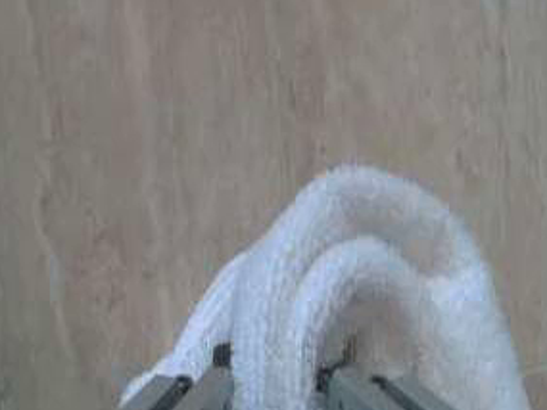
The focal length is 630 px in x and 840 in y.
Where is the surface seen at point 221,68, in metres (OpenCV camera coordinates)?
(-0.022, -0.043, 0.258)

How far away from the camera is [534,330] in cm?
28.4

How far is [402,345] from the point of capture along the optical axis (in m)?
0.18

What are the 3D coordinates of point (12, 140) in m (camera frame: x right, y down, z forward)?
(-0.106, -0.020, 0.246)

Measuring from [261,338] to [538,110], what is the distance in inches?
6.82

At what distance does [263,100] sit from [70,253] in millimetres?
93

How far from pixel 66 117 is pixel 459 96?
0.17 meters

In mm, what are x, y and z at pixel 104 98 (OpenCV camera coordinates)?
(-69, -33, 251)

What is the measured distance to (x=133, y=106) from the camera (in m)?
0.25

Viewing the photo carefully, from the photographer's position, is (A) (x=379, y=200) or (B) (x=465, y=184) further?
(B) (x=465, y=184)

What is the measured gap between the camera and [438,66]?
0.893 feet

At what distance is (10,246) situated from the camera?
0.25 metres

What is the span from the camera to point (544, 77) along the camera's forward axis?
28.0cm

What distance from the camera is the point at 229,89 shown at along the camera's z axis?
0.26 meters

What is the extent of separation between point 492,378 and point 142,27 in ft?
0.53

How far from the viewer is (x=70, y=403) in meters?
0.26

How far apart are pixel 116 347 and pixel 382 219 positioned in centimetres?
12.6

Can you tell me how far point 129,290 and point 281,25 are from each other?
0.340 ft

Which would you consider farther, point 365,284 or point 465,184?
point 465,184

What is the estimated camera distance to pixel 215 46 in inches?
10.12
